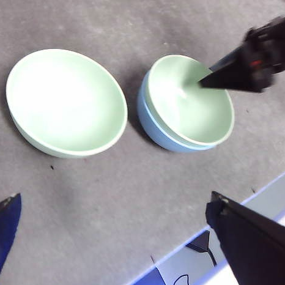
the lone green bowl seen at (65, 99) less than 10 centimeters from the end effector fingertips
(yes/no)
no

